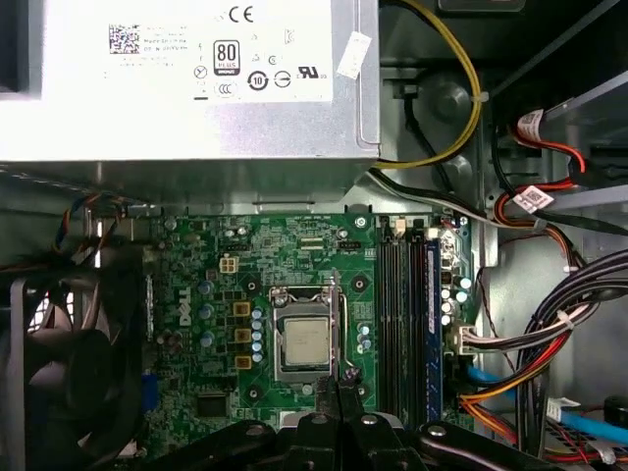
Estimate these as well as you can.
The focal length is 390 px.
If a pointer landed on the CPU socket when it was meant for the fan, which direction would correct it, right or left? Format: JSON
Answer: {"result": "left"}
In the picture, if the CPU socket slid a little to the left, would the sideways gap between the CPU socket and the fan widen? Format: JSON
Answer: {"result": "no"}
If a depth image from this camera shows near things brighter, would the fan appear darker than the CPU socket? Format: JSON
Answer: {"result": "no"}
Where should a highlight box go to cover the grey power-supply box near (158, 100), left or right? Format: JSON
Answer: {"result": "left"}
